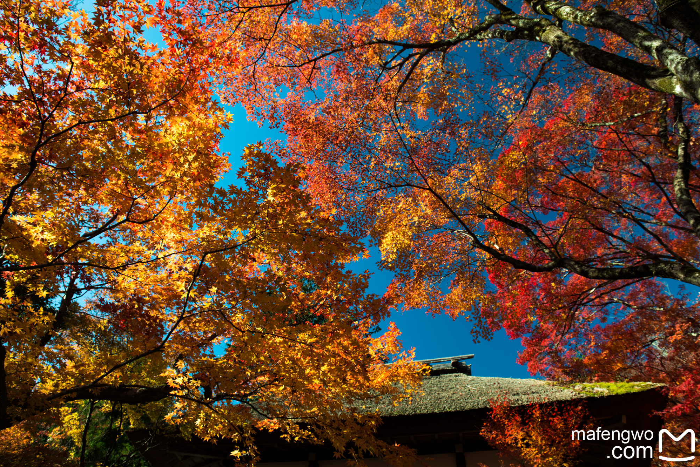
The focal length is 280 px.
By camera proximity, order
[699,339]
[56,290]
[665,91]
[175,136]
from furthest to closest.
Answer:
1. [699,339]
2. [56,290]
3. [175,136]
4. [665,91]

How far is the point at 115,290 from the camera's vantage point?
524 centimetres

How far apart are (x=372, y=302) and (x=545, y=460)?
422 cm

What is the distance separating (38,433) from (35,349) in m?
1.46

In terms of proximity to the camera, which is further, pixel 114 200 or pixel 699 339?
pixel 699 339

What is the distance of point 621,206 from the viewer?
20.1 ft

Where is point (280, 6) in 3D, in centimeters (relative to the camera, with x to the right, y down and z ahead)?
(-130, -421, 526)

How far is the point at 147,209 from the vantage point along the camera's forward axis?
4486mm

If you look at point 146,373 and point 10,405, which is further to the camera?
point 146,373

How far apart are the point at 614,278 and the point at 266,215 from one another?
4.73m

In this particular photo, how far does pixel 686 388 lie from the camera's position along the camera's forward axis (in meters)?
6.30

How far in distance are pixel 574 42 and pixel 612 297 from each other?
9424mm

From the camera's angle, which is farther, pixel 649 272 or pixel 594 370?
pixel 594 370

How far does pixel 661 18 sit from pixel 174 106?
6.17 meters

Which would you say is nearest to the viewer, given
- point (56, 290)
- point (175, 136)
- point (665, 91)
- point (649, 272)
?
point (665, 91)

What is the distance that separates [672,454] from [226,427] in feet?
32.6

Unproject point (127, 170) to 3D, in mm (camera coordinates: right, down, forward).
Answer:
(-3021, -854, 3836)

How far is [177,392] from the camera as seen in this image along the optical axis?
194 inches

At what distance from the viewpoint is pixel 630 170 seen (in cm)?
861

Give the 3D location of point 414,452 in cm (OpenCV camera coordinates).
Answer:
(116, 394, 507)

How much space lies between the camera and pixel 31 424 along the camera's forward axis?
3878mm

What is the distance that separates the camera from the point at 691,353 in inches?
349

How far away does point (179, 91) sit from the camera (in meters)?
4.31
